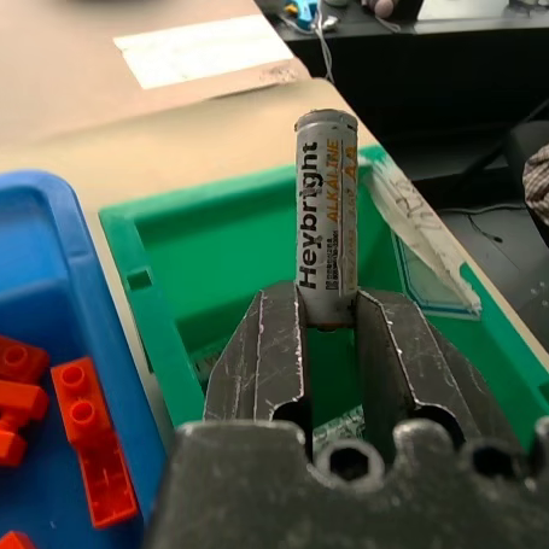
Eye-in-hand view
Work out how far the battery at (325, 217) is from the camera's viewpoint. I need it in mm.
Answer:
Roughly 103 millimetres.
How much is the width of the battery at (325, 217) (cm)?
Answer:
It measures about 1.3 centimetres.
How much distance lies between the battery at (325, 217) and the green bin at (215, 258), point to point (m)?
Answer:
0.102 metres or so.
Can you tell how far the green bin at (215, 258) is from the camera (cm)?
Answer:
Maybe 19.8 centimetres.
